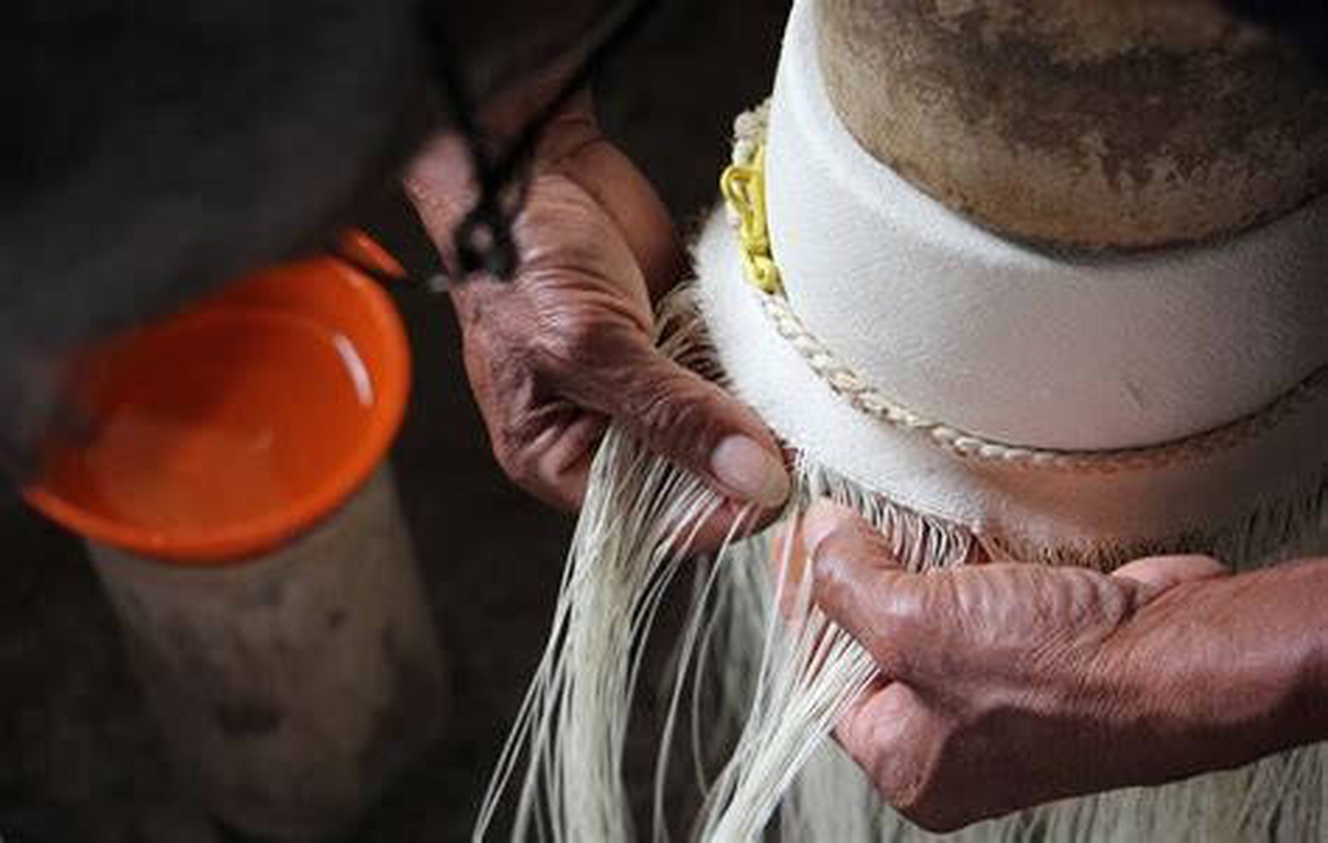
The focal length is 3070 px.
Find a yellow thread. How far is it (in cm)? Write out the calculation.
Location: (752, 222)
Endpoints: (741, 166), (766, 292)
Apparent size = √((766 − 741)² + (292 − 166)²) = 128 px
Actual size ≈ 5.0 cm
Distance from the camera = focal length × actual size / apparent size = 3070 × 5.0 / 128 = 119.9 cm
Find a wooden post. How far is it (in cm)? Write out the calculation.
Location: (289, 667)
Endpoints: (172, 754), (416, 569)
Apparent size = √((416 − 172)² + (754 − 569)²) = 306 px
Actual size ≈ 16.6 cm
Distance from the camera = focal length × actual size / apparent size = 3070 × 16.6 / 306 = 166.5 cm
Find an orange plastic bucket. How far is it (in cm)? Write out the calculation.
Location: (233, 415)
Endpoints: (60, 522), (399, 317)
Apparent size = √((399 − 60)² + (522 − 317)²) = 396 px
Actual size ≈ 20.5 cm
Distance from the camera = focal length × actual size / apparent size = 3070 × 20.5 / 396 = 158.9 cm
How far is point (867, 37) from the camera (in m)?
1.036
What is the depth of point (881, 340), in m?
1.113
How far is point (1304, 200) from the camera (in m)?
1.056
